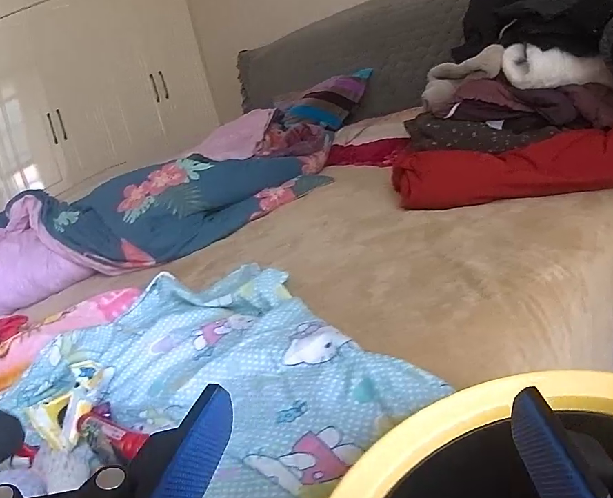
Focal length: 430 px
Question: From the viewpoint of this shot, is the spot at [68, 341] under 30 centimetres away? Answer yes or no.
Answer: no

